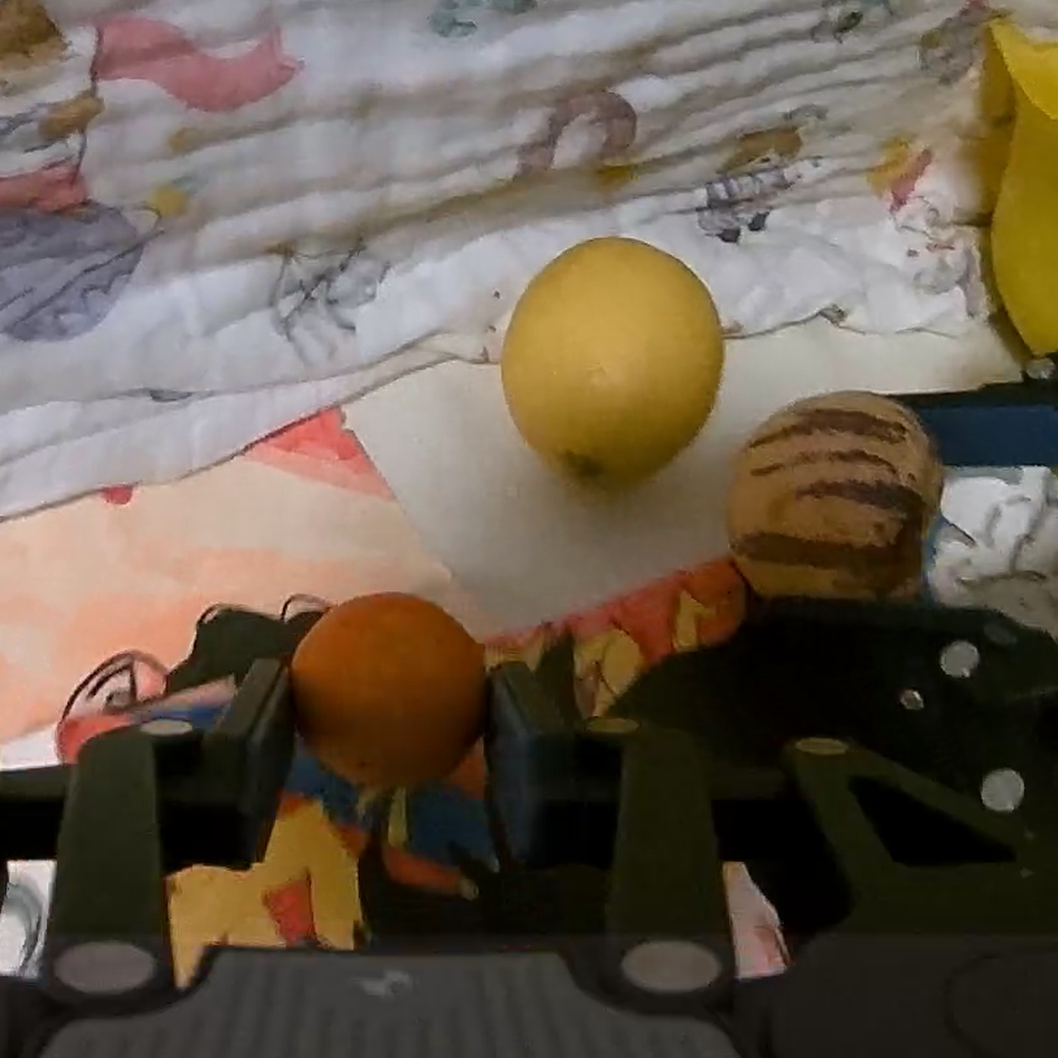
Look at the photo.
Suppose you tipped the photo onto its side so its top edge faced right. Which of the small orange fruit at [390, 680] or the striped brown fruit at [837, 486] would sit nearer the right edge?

The striped brown fruit.

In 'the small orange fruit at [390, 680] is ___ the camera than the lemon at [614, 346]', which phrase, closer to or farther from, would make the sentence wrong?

Farther from.

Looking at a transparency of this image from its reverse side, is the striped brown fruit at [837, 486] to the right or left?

Left.

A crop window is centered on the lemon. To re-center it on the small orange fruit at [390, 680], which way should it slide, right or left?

Left.

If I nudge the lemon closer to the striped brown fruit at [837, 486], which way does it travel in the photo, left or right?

Right.

